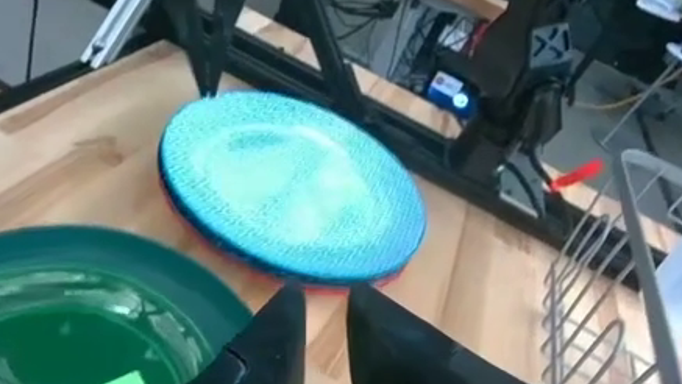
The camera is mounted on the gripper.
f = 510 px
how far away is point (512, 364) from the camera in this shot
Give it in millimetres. About 387 millimeters
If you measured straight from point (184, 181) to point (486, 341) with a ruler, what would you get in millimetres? About 254 millimeters
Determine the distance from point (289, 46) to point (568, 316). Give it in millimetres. About 432 millimeters
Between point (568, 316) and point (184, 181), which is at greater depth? Point (568, 316)
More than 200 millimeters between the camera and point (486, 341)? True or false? True
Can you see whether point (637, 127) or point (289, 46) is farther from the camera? Point (637, 127)
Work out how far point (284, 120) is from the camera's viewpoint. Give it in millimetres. About 445 millimeters
